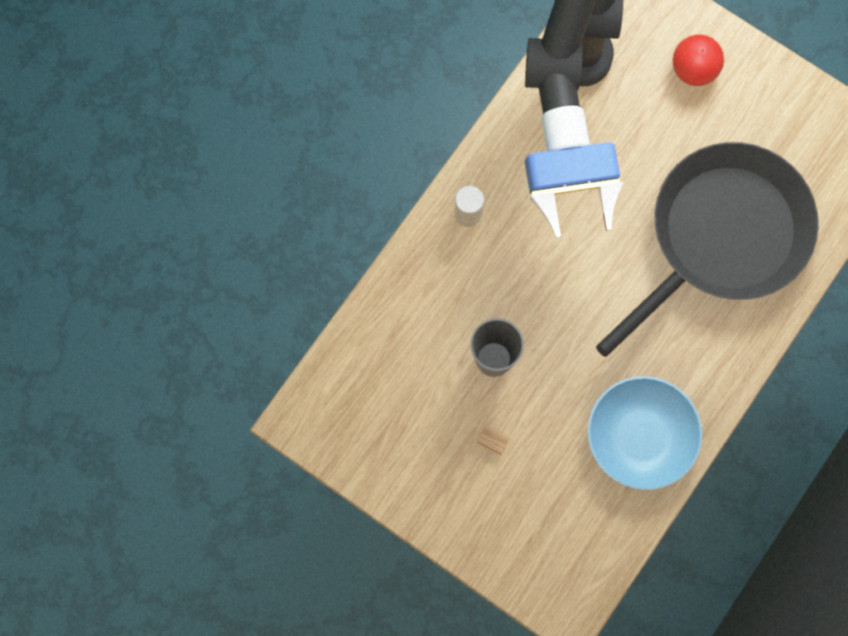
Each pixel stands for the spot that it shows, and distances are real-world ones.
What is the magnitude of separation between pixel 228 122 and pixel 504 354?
1039mm

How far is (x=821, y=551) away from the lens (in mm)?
2328

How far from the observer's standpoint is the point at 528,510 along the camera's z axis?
2.14 m

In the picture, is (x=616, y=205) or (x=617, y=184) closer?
(x=617, y=184)

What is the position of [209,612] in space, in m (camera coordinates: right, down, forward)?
(-0.397, 0.545, 2.776)

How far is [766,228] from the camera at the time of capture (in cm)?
222.6

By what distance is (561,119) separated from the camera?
205.6 cm

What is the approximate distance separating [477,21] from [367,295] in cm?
100.6

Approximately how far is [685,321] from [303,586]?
38.47 inches

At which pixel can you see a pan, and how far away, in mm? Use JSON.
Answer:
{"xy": [729, 228], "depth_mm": 2227}

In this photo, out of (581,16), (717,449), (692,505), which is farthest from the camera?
(692,505)

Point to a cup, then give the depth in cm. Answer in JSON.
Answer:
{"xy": [496, 346], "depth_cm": 219.0}

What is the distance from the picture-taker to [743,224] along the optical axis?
7.309 ft

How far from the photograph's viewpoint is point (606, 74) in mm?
2271

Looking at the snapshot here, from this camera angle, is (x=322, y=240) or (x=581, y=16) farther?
(x=322, y=240)

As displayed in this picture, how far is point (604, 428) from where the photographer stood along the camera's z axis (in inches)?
84.97

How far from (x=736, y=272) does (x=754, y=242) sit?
55mm

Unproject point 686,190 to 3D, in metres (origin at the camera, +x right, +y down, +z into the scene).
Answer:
(0.393, -0.190, 2.239)

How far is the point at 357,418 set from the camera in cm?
217.3
